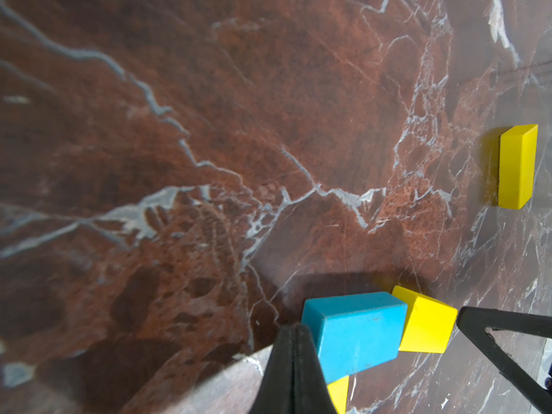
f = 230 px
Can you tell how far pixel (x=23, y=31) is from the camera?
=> It's about 2.2 inches away.
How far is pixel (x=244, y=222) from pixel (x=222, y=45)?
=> Straight line: 2.1 inches.
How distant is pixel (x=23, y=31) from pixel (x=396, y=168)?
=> I get 5.4 inches.
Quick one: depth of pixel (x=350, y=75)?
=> About 3.8 inches from the camera.
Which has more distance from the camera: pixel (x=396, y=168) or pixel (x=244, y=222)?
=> Pixel (x=396, y=168) lies farther out.
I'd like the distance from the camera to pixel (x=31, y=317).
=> Somewhere near 2.5 inches.
